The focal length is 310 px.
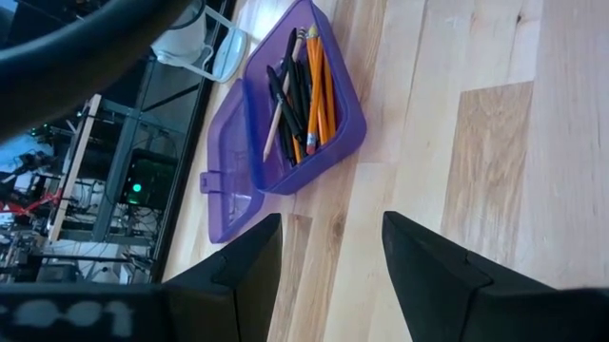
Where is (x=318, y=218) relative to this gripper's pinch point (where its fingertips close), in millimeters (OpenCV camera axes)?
(2, 27, 203)

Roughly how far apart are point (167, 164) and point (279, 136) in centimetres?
278.5

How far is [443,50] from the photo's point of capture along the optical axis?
25.2 centimetres

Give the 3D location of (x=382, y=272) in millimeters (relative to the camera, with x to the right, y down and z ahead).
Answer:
(61, 79, 246)

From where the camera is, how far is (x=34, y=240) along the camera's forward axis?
272.7 centimetres

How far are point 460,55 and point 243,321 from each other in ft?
0.836

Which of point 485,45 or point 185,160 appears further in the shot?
point 185,160

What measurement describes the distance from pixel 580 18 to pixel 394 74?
13.0 cm

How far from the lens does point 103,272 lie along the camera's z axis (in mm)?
3227

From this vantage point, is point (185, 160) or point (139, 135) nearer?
point (185, 160)

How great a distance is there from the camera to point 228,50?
1.877ft

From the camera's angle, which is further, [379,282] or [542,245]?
[379,282]

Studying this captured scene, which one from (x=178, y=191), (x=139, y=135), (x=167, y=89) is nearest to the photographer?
(x=178, y=191)

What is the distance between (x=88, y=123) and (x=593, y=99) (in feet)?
10.155

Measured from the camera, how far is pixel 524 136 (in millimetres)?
195

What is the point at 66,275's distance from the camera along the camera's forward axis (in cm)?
298.8

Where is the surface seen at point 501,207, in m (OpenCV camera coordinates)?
(0.125, 0.022, 0.195)

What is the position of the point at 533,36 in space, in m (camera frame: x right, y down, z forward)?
(0.153, -0.092, 0.205)

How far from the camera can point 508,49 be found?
8.48 inches

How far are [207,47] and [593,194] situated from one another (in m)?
0.605

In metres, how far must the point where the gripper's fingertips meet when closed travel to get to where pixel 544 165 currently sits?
0.155

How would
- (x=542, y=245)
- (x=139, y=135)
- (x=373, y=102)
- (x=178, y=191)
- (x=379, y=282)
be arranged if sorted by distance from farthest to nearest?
(x=139, y=135) → (x=178, y=191) → (x=373, y=102) → (x=379, y=282) → (x=542, y=245)

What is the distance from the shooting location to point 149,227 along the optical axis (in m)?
3.161

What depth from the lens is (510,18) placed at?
219mm

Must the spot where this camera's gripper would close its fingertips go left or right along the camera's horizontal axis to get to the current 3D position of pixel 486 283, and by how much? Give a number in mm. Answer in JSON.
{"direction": "right", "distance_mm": 25}

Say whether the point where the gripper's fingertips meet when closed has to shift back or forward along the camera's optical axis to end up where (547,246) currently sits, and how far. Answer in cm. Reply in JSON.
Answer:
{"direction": "forward", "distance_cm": 6.5}
